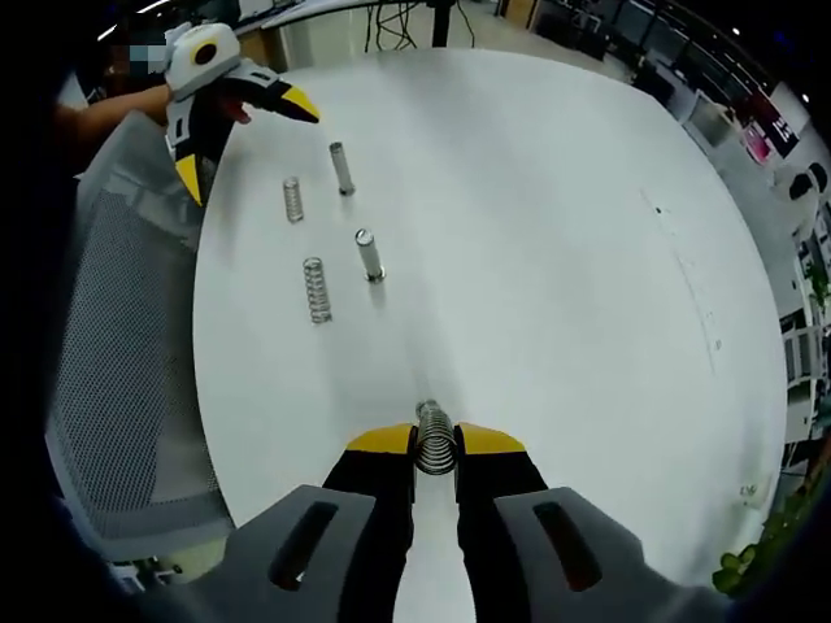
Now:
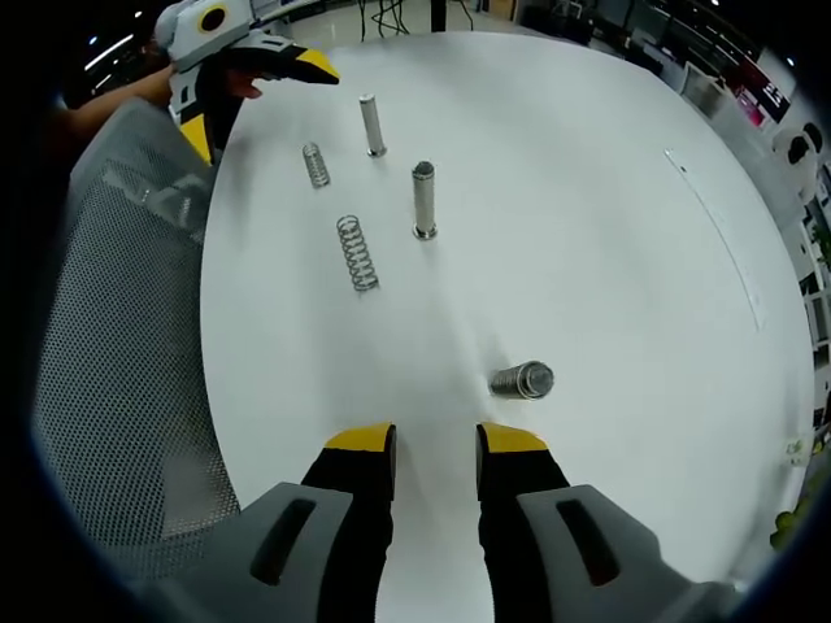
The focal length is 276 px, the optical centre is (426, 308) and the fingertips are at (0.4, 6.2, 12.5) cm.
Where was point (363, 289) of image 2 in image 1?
[319, 322]
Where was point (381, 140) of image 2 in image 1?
[349, 182]
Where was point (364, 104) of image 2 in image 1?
[334, 150]
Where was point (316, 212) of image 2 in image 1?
[289, 246]
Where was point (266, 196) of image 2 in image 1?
[251, 223]
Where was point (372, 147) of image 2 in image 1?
[341, 186]
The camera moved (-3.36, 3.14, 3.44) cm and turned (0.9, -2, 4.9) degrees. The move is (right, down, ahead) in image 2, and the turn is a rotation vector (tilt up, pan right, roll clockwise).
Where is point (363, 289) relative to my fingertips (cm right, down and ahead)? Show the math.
Match in image 1: (319, 322)
Lens distortion: small
Corrected for the turn = (319, 322) rotated by (-0.9, 2, -4.9) degrees = (332, 335)
Parallax in y = 335 - 289 = 46 px
Pixels from centre = 335 - 308 = 27 px
Depth = (focal length * move down - pixels from centre * move ahead) / parallax = (276 * 3.14 - 27 * 3.44) / 46 = (866.64 - 92.88) / 46 = 773.76 / 46 = 16.8 cm
Right of the camera = (x - centre x) * depth / focal length = (363 - 426) * 16.8 / 276 = -3.8 cm
Down from the camera = (y - centre y) * depth / focal length = (289 - 308) * 16.8 / 276 = -1.2 cm
From the fingertips = (right, down, depth) - fingertips = (-3.8, -1.2, 16.8) - (0.4, 6.2, 12.5) = (-4.2, -7.4, 4.3) cm
Would the fingertips close on that exact spot? no
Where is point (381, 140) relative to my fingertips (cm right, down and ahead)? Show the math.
Match in image 1: (349, 182)
Lens distortion: too large to triangulate
Depth: about 19.5 cm
Right of the camera: about -3.7 cm
Down from the camera: about -13.8 cm
From the fingertips = (right, down, depth) - fingertips = (-3.7, -13.8, 19.5) - (0.4, 6.2, 12.5) = (-4.1, -20.0, 7.0) cm
Would the fingertips close on that exact spot? no
